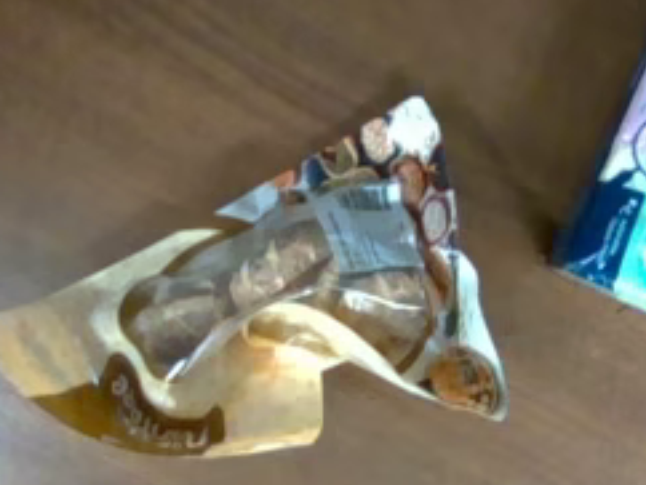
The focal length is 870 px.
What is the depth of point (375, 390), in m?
0.393
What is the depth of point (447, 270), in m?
0.351
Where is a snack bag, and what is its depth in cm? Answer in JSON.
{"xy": [174, 353], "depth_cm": 35.5}
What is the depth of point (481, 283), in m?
0.386
